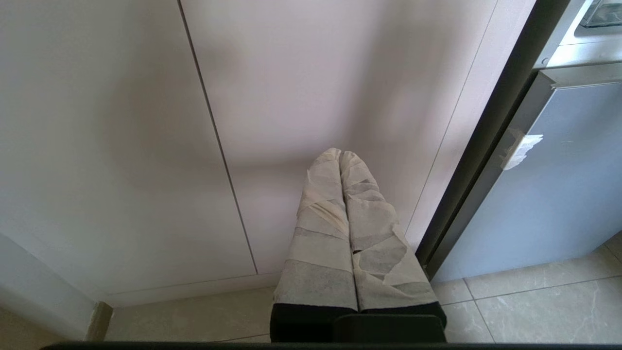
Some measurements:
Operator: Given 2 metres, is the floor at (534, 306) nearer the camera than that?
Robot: Yes
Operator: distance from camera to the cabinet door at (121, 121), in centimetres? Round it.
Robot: Maybe 52 centimetres.
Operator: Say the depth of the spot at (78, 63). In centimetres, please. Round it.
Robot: 44 centimetres or so.
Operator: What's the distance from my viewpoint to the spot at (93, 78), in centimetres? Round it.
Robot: Roughly 46 centimetres.
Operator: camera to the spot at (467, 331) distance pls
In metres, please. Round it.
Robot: Depth: 1.01 metres.
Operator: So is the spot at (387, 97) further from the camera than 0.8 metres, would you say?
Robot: No
